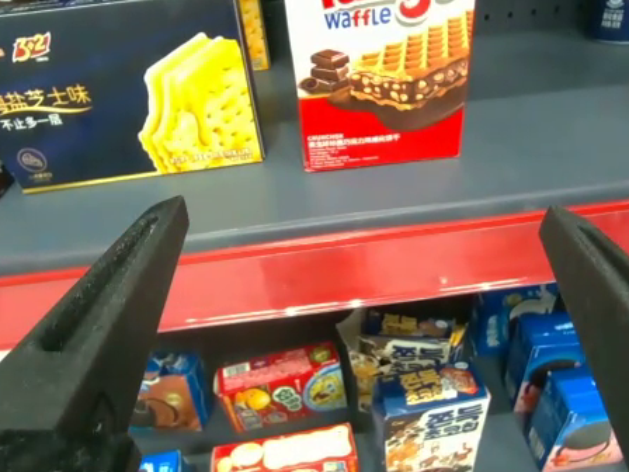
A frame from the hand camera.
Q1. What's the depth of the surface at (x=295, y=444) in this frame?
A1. Depth: 510 mm.

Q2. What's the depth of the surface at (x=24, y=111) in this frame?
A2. Depth: 286 mm.

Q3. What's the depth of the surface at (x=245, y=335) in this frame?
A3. Depth: 628 mm.

